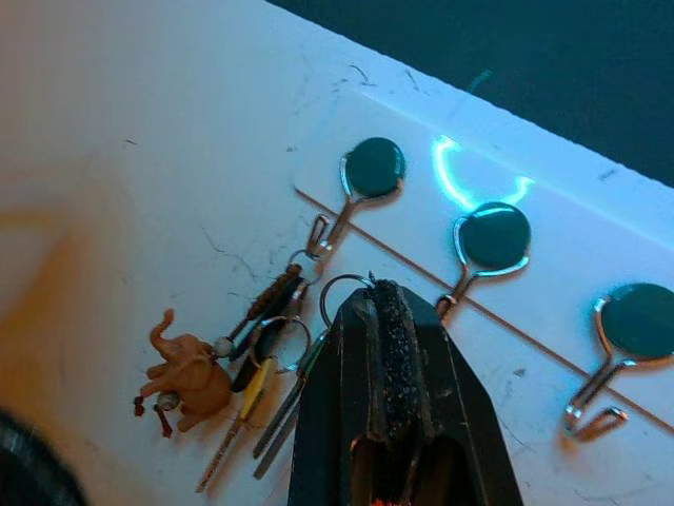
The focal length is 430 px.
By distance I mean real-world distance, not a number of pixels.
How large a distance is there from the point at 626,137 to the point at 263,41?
13.0 cm

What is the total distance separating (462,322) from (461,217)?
0.03m

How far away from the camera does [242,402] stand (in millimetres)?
136

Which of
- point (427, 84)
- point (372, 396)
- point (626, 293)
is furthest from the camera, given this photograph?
point (427, 84)

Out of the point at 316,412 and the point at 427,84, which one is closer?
the point at 316,412

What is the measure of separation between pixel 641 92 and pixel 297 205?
11.3 centimetres

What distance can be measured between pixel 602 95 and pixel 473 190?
0.164 ft

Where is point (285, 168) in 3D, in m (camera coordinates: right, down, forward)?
(-0.018, -0.028, 0.152)

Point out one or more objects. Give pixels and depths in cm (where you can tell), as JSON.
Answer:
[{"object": "keys", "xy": [317, 348]}, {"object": "hook", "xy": [463, 279], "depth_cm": 12.6}]

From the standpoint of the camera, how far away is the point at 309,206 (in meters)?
0.15

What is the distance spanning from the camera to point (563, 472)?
0.11 meters

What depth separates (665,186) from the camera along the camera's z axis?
119 mm

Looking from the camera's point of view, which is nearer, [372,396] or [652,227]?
[372,396]

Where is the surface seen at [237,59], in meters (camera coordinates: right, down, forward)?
(-0.039, -0.073, 0.166)

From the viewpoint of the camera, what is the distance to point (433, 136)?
0.456 ft

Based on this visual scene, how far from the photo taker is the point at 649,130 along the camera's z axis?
125mm

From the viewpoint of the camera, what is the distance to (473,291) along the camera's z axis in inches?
4.91

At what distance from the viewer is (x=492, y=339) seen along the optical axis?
0.398 feet
